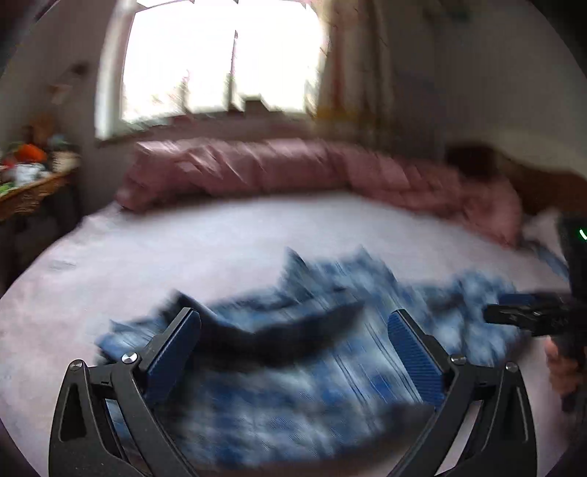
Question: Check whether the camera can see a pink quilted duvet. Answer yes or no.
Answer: yes

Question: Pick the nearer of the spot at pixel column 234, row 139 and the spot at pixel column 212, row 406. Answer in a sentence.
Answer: The spot at pixel column 212, row 406 is in front.

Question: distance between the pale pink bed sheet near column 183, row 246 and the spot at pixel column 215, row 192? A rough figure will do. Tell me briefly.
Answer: Close to 387mm.

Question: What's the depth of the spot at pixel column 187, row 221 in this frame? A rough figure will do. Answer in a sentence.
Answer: I'd say 577mm.

